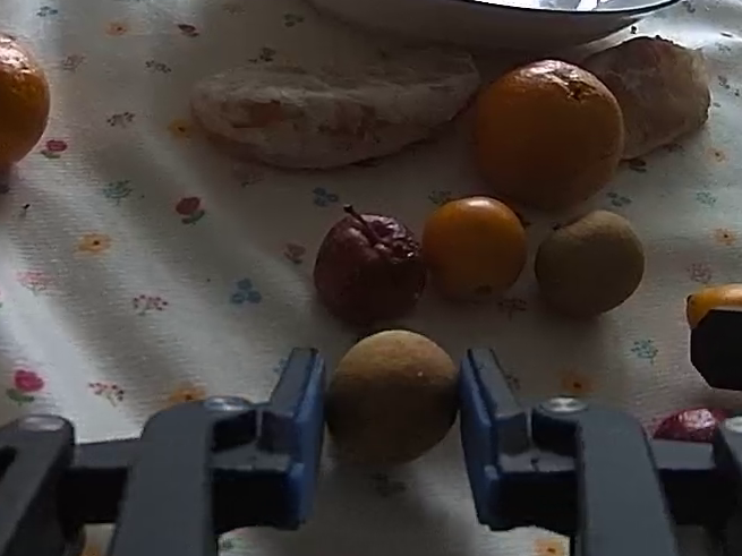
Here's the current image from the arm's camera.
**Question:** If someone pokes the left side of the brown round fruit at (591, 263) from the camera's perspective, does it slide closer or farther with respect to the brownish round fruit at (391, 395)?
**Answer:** farther

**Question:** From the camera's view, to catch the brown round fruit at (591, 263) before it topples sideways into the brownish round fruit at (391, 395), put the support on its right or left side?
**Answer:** left

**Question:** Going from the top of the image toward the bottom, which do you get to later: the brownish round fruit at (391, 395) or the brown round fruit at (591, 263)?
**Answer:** the brownish round fruit

